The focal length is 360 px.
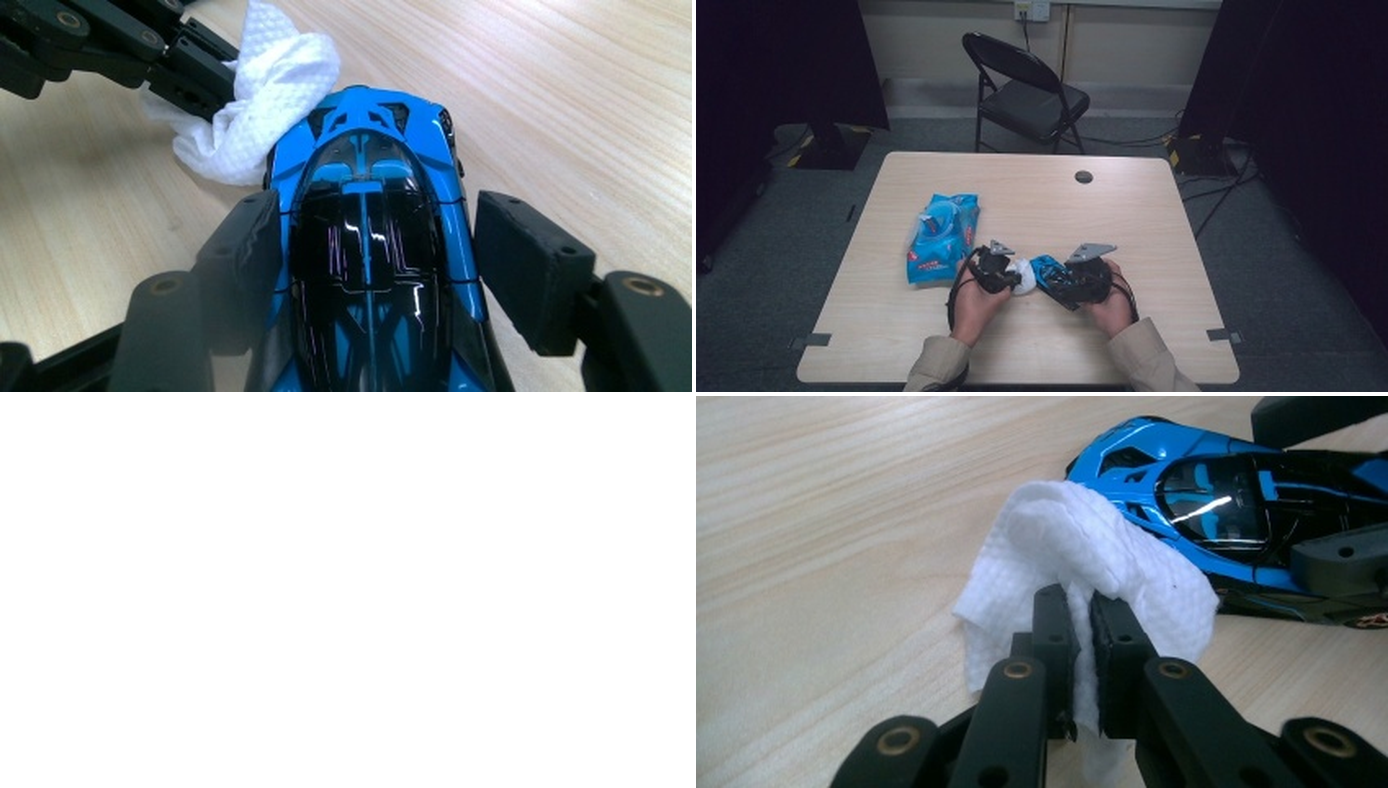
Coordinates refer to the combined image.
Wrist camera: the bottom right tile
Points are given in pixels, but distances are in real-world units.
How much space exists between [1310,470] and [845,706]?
0.164 m

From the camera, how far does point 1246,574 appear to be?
0.367ft

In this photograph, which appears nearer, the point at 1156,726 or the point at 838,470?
the point at 1156,726

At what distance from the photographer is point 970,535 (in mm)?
126

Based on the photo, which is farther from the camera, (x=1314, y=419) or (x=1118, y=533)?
(x=1314, y=419)

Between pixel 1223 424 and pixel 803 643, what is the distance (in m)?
0.200

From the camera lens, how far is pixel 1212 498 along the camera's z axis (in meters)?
0.118

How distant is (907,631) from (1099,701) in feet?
0.213

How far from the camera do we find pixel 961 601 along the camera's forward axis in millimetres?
99

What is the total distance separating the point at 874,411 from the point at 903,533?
5.9 cm

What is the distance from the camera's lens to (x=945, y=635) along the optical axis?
0.111 m

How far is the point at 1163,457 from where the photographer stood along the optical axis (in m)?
0.126

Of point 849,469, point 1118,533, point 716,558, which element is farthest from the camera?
point 849,469

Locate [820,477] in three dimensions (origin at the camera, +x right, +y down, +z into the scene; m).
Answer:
(-0.079, -0.041, 0.126)

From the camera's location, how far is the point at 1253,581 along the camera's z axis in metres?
0.112

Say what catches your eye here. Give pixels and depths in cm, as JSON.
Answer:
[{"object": "wipe", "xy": [1078, 552], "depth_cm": 8.1}]

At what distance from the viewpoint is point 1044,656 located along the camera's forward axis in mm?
69

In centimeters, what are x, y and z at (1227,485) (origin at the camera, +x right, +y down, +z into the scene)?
(6.2, -3.6, 11.8)
